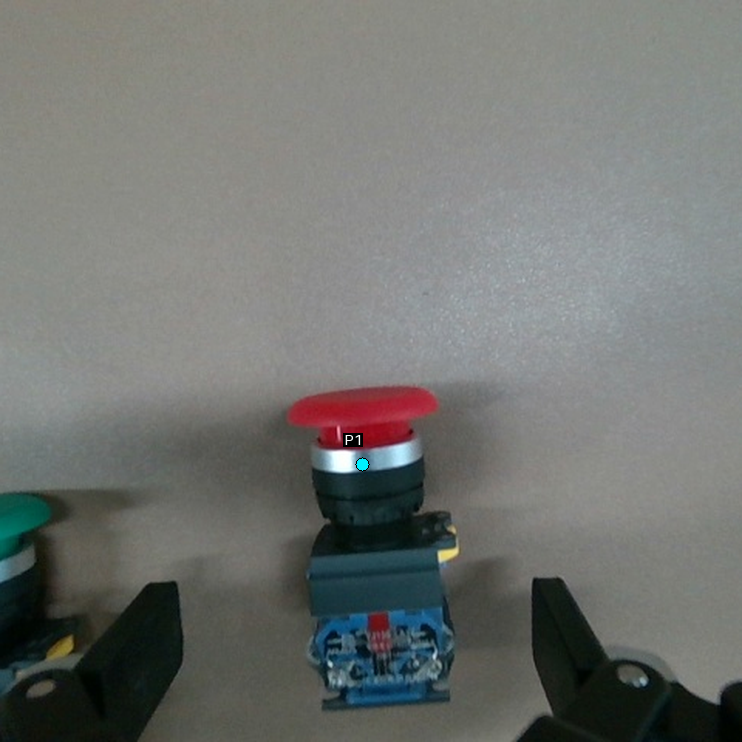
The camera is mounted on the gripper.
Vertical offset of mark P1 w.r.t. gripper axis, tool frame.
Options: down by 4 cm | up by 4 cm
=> up by 4 cm
